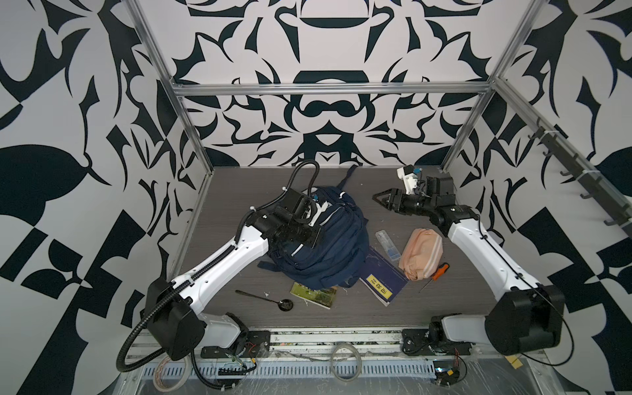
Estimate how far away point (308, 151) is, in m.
1.220
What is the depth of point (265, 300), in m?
0.844
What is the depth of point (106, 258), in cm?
67.3
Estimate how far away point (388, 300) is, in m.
0.823
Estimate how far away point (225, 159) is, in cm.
124.7
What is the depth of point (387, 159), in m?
1.261
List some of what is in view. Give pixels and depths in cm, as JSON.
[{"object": "green lit circuit board", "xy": [447, 372], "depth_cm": 71.5}, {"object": "black metal spoon", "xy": [286, 305], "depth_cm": 80.7}, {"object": "white slotted cable duct", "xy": [384, 368], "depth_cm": 71.7}]
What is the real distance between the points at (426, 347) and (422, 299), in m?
0.150
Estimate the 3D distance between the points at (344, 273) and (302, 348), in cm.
27.1
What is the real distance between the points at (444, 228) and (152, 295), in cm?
61.2
